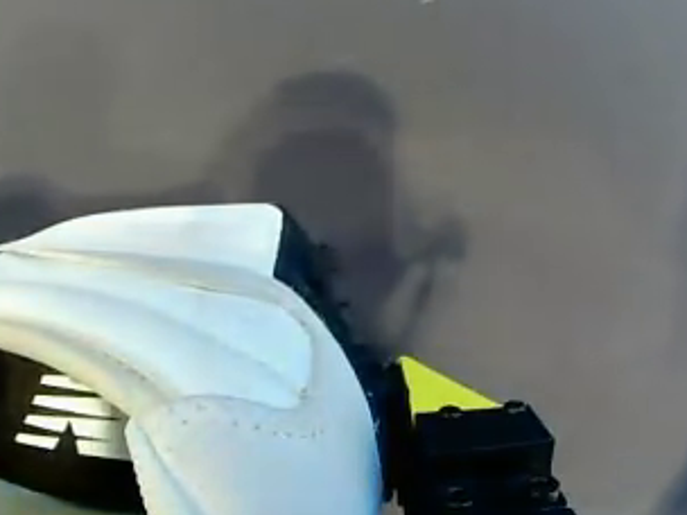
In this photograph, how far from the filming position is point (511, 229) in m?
0.243

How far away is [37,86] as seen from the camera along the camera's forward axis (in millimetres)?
217

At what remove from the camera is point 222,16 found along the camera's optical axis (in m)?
0.219

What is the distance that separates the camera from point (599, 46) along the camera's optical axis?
0.761ft

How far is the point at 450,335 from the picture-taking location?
0.819 feet

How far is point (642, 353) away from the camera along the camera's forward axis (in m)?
0.260

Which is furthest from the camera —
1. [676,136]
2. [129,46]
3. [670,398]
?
[670,398]

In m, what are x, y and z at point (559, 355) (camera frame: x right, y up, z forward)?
(0.124, -0.061, 0.256)

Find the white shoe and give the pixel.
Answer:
(96, 396)

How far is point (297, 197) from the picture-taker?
23.5 centimetres

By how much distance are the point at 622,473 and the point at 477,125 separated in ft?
0.864

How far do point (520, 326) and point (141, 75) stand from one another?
245 mm

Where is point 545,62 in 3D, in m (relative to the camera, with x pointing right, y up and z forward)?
(0.113, 0.105, 0.232)

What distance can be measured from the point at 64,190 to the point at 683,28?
39.9 centimetres

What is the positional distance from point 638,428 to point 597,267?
0.128 meters

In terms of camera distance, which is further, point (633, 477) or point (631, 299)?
point (633, 477)

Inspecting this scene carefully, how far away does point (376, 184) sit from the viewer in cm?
23.6

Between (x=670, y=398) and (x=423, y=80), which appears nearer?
(x=423, y=80)
